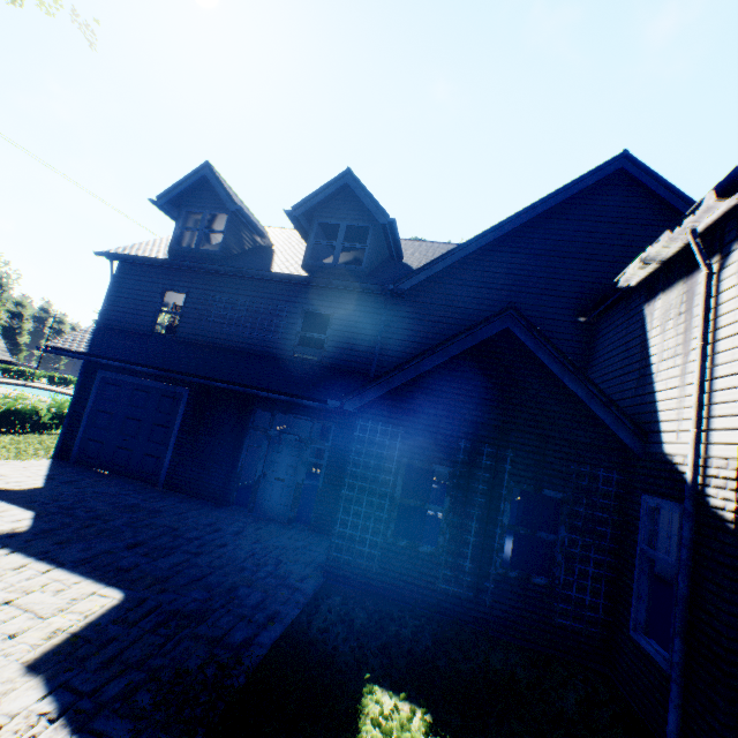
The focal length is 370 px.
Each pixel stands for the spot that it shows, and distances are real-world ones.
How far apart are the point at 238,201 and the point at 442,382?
10.1 m

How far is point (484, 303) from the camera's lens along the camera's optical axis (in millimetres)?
10070

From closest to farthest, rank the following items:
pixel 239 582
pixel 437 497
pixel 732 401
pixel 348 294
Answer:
1. pixel 732 401
2. pixel 239 582
3. pixel 348 294
4. pixel 437 497

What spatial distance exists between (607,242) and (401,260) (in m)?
6.01

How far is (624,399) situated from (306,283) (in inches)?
333

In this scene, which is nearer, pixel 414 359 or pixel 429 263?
pixel 414 359

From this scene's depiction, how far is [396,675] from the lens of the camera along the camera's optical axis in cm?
480

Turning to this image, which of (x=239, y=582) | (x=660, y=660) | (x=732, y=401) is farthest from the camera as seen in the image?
(x=239, y=582)

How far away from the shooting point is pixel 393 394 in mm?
7559

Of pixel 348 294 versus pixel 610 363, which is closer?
pixel 610 363

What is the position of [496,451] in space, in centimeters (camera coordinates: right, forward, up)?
(241, 696, -156)

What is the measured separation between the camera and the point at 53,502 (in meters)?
8.09

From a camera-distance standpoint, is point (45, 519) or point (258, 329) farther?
point (258, 329)

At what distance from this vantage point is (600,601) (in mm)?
6219

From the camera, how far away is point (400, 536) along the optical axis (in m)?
7.44

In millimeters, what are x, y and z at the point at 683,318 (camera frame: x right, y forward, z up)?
(4790, 5625, 765)

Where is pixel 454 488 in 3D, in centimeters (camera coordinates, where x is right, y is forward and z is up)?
(162, 697, -226)

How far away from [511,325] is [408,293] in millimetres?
4212

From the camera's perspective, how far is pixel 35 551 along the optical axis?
5.89 meters

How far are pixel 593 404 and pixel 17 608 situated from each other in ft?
28.8

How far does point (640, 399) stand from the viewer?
646 centimetres

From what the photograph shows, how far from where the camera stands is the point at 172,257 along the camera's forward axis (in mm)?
12219

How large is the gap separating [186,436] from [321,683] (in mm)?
8553
